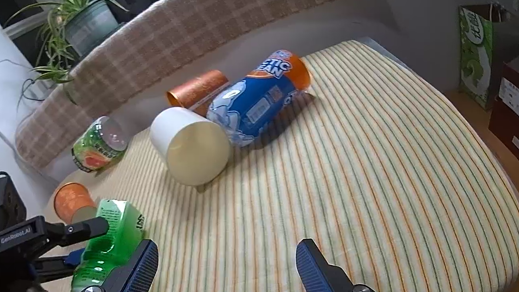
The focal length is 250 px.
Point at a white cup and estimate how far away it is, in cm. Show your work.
Pixel: (193, 146)
Opposite edges: (163, 160), (218, 126)
Size in the image = √((218 − 163)² + (160 − 126)²) = 65 px
Real size ≈ 6.7 cm
Distance from the camera = focal length × real size / size in the image = 250 × 6.7 / 65 = 25.8 cm
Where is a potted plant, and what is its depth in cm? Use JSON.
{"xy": [80, 20], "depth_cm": 41.1}
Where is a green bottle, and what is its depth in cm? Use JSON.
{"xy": [108, 251], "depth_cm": 20.7}
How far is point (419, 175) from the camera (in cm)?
15.8
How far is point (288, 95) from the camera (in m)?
0.266
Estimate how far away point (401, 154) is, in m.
0.179
